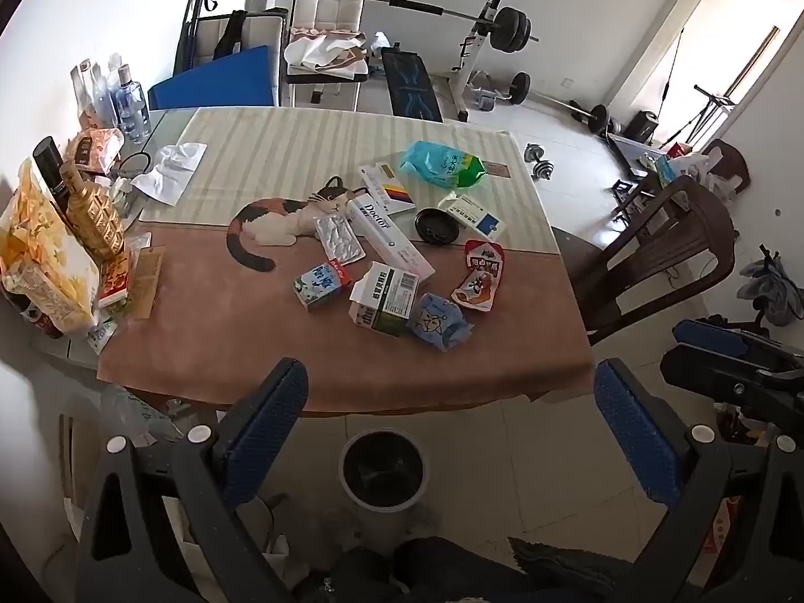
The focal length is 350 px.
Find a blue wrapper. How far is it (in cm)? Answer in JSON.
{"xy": [436, 320], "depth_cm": 58.4}
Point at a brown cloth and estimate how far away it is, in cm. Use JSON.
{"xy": [222, 323], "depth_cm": 47.6}
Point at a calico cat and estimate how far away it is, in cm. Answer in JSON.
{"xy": [276, 221], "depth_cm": 61.1}
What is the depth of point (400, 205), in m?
0.719
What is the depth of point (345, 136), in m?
0.797
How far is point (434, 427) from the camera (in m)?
1.156
